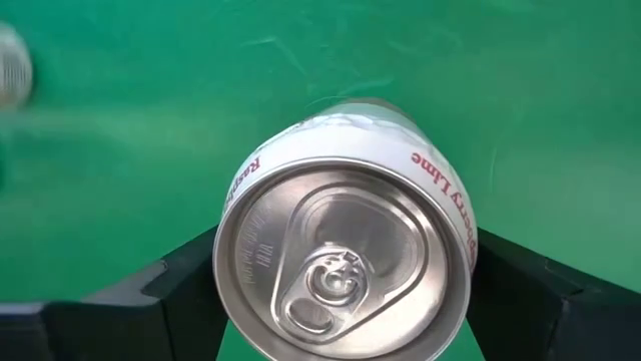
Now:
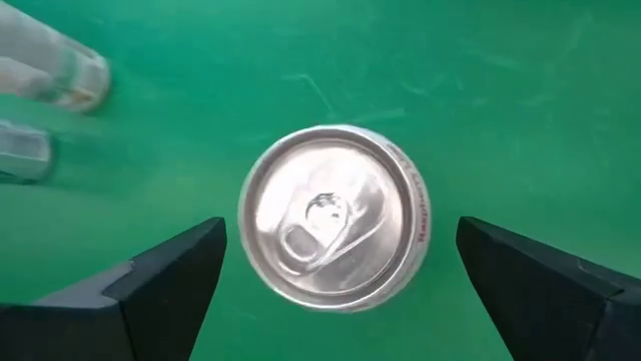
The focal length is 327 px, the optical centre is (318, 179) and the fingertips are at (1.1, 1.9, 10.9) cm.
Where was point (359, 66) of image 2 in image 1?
[337, 24]
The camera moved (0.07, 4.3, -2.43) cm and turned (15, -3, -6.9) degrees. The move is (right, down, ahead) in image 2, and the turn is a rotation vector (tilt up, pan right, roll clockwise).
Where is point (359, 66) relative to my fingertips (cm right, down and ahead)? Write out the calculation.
Match in image 1: (337, 24)
Lens distortion: small
With the camera's turn undone = (337, 24) rotated by (-15, 3, 6.9) degrees = (364, 123)
Shift in y = 123 - 66 = 57 px
Pixels from centre = 123 - 179 = -56 px
Depth = (focal length × move down - pixels from centre × move ahead) / shift = (327 × 4.3 - (-56) × (-2.43)) / 57 = (1406.1 - 136.08) / 57 = 1270.02 / 57 = 22.3 cm
Right of the camera = (x - centre x) × depth / focal length = (359 - 318) × 22.3 / 327 = 2.8 cm
Down from the camera = (y - centre y) × depth / focal length = (66 - 179) × 22.3 / 327 = -7.7 cm
From the fingertips = (right, down, depth) - fingertips = (2.8, -7.7, 22.3) - (1.1, 1.9, 10.9) = (1.7, -9.6, 11.4) cm
Between the fingers? no
